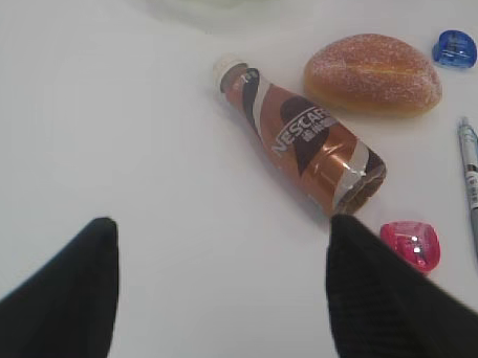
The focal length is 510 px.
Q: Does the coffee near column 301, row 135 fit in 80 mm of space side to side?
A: yes
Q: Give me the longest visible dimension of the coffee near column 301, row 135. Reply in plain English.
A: Lengthwise, the coffee near column 301, row 135 comes in at around 164 mm.
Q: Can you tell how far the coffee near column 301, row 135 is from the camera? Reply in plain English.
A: The depth at the coffee near column 301, row 135 is 379 mm.
